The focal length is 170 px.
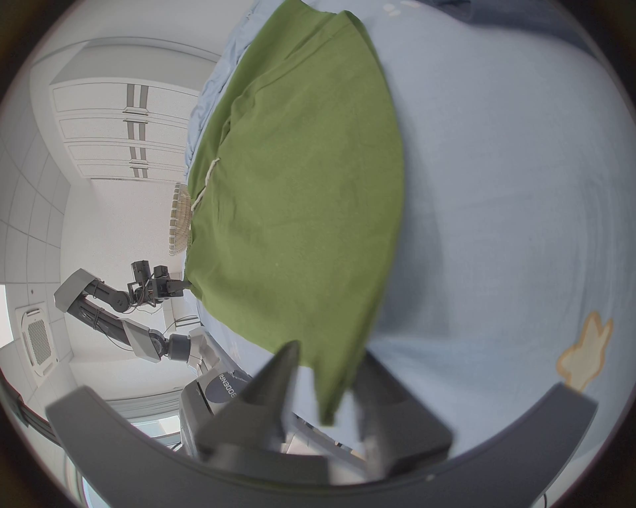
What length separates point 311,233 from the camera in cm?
10.1

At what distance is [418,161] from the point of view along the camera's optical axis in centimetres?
6.2

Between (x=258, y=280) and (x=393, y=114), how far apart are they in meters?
0.149

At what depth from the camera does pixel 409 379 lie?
0.208ft

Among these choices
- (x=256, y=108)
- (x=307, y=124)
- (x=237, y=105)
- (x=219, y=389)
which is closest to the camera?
(x=307, y=124)

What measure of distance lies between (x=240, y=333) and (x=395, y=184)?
0.189m

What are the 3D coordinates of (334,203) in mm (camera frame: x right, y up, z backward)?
(9, 28, -89)

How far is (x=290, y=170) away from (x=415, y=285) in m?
0.105

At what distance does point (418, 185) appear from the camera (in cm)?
6.3

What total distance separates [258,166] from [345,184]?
0.328 ft

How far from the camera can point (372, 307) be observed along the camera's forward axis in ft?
0.251

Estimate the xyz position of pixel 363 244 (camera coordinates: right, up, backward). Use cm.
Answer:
(2.1, 0.5, -7.7)

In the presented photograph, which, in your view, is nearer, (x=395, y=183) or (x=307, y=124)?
(x=395, y=183)

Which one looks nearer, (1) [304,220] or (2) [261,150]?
(1) [304,220]

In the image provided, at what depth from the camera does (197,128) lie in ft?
2.190

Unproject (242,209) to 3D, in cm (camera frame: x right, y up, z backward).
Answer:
(-7.8, 4.7, -16.8)

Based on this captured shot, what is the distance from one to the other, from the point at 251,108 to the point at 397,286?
227mm

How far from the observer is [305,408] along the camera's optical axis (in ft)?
0.386

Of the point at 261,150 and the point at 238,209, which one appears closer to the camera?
the point at 261,150

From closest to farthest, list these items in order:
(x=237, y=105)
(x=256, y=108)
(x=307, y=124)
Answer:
1. (x=307, y=124)
2. (x=256, y=108)
3. (x=237, y=105)

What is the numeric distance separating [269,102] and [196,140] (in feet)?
3.412

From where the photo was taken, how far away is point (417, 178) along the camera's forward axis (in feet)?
0.207

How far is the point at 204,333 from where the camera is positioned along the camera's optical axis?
0.440m
